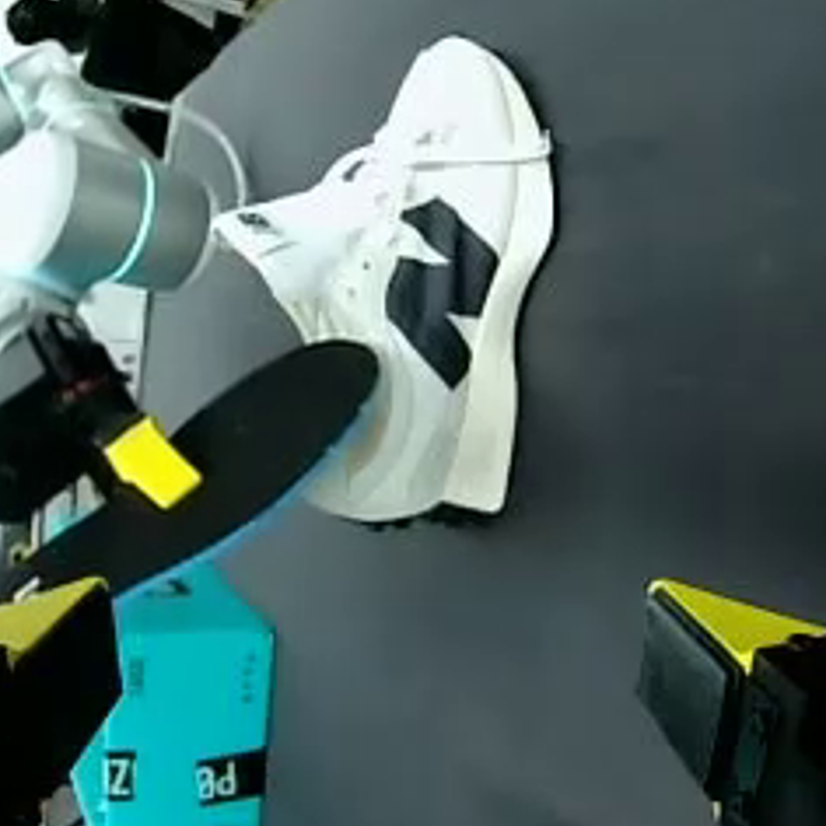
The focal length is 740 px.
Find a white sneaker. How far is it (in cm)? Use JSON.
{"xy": [414, 246], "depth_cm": 38.8}
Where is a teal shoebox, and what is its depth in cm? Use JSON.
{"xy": [166, 778], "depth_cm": 55.9}
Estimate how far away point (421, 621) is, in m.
0.451
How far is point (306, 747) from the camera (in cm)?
55.3
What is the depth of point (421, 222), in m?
0.393
